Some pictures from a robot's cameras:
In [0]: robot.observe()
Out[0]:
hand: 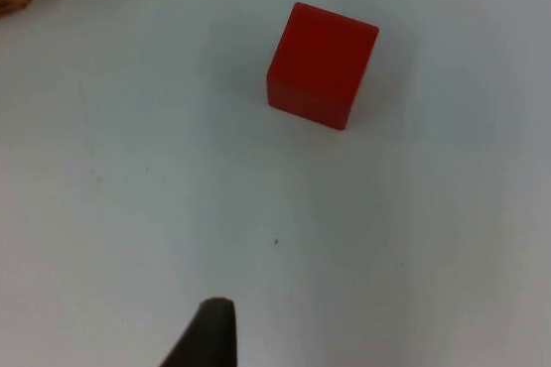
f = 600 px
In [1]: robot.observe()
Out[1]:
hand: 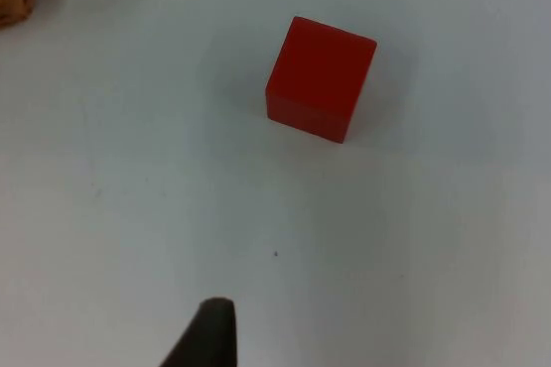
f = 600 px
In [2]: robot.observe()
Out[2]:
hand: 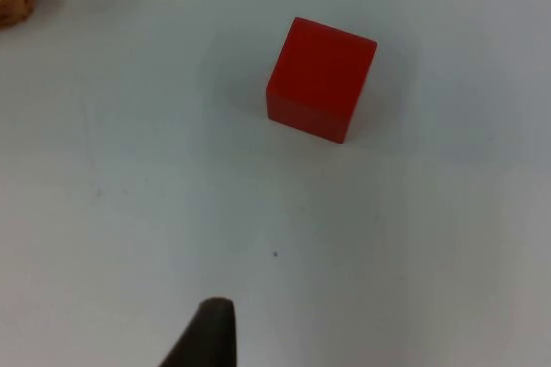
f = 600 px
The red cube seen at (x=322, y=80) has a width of 5.0 centimeters.
